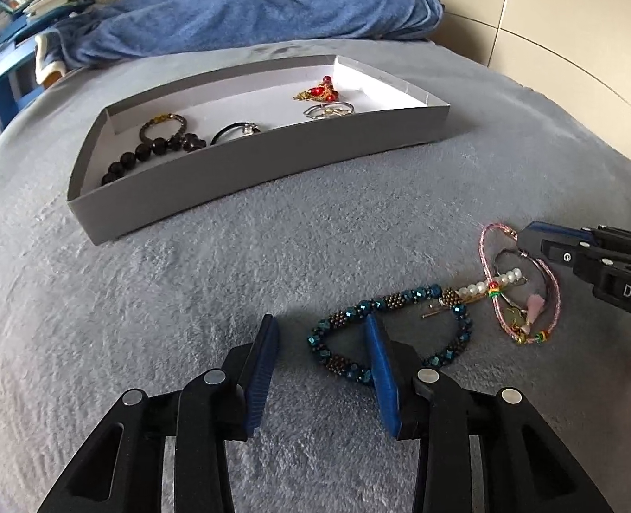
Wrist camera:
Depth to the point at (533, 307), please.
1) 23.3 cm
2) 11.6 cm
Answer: 2) 11.6 cm
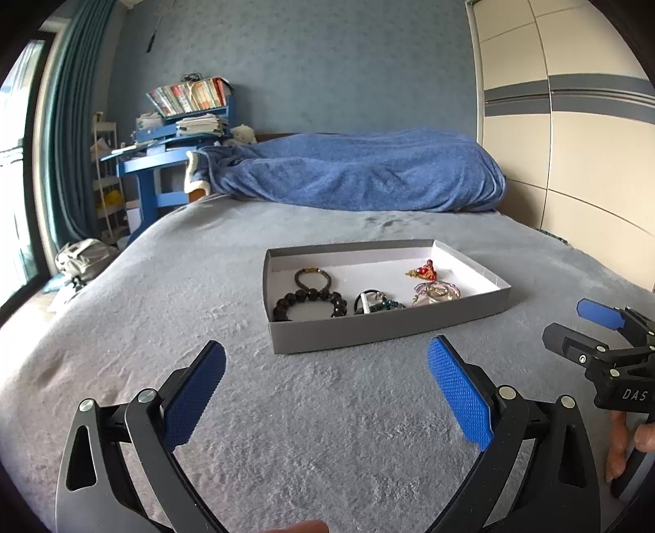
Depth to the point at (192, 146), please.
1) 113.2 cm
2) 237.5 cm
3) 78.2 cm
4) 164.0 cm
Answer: 1) 113.2 cm
